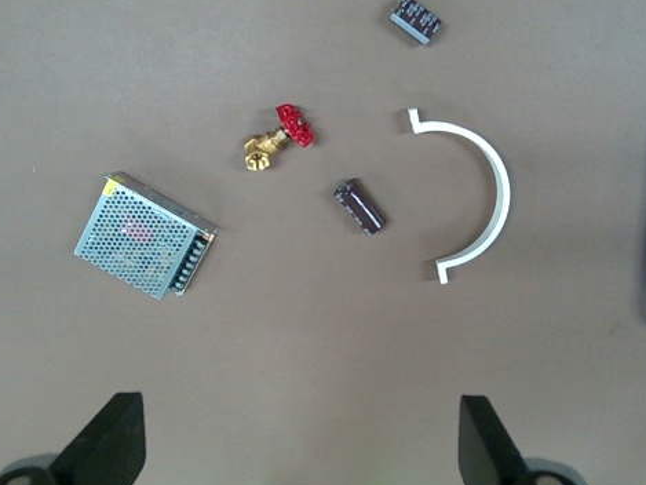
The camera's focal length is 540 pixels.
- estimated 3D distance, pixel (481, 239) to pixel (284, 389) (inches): 12
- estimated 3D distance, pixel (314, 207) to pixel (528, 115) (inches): 10
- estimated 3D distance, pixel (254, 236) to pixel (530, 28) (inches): 15
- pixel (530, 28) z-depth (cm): 55
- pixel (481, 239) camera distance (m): 0.59
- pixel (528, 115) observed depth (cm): 57
